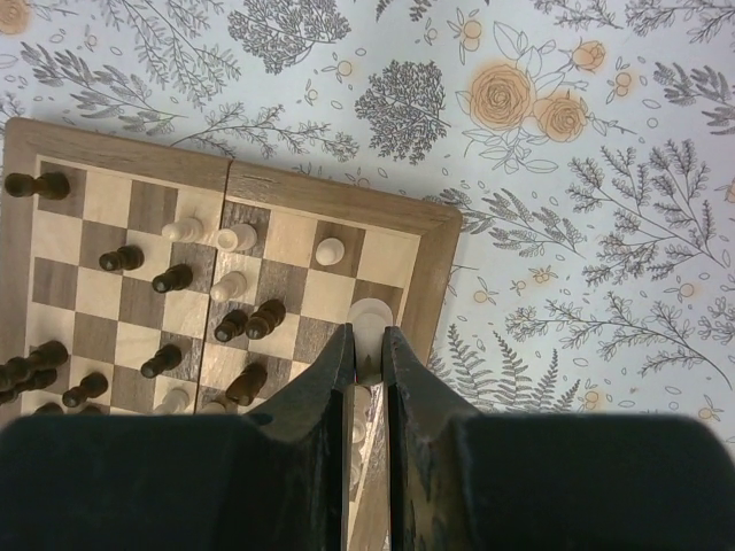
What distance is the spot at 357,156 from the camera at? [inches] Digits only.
11.4
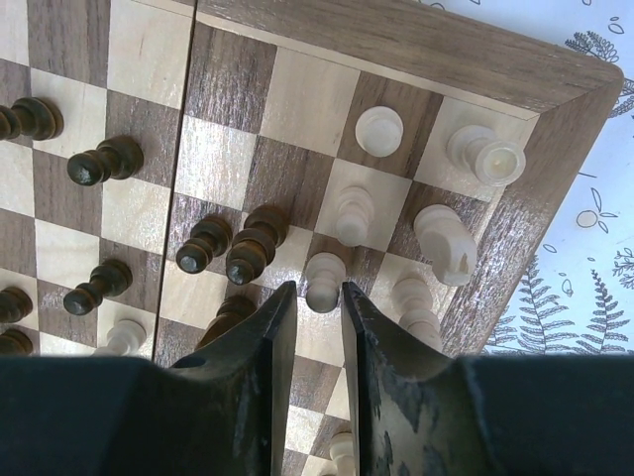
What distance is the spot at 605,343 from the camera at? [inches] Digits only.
7.5
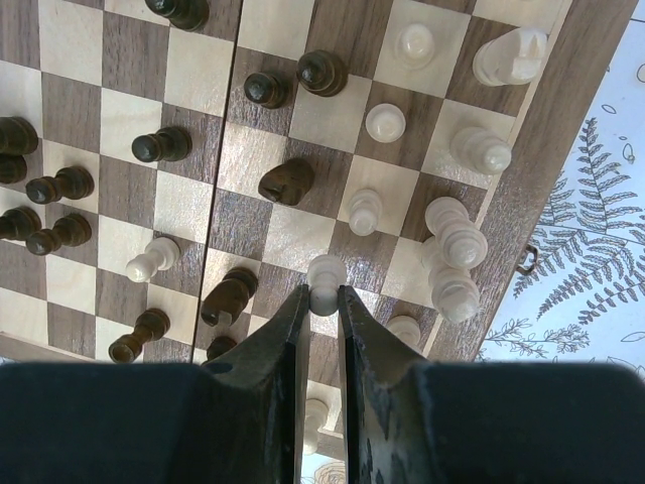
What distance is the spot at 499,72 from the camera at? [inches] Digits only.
5.1
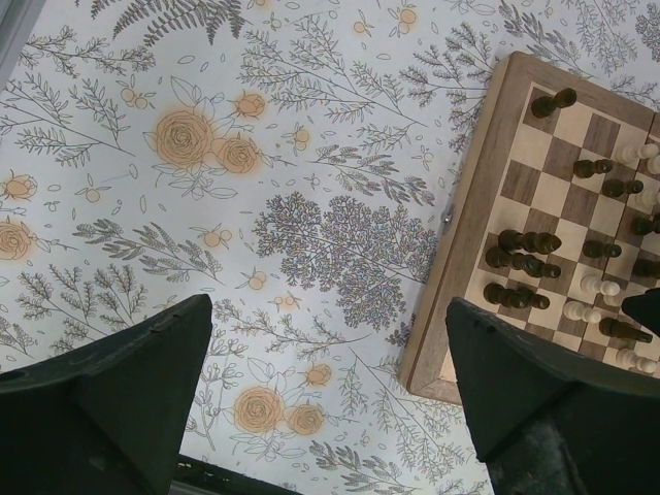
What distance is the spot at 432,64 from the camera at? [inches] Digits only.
13.0
